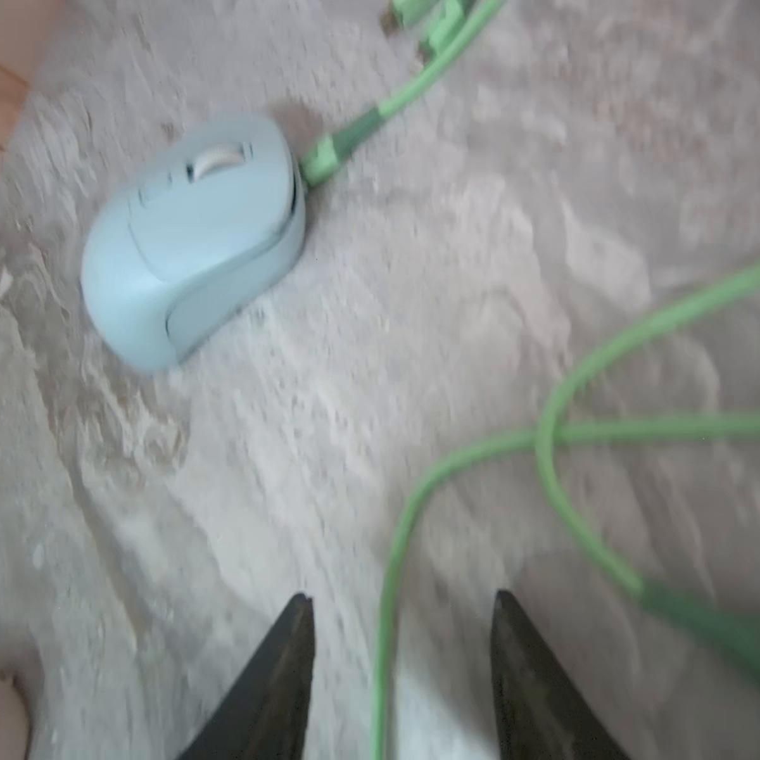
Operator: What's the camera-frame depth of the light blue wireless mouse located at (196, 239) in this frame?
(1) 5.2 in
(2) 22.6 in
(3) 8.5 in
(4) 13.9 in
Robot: 1
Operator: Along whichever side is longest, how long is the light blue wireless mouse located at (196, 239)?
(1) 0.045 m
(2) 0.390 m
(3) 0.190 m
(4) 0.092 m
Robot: 4
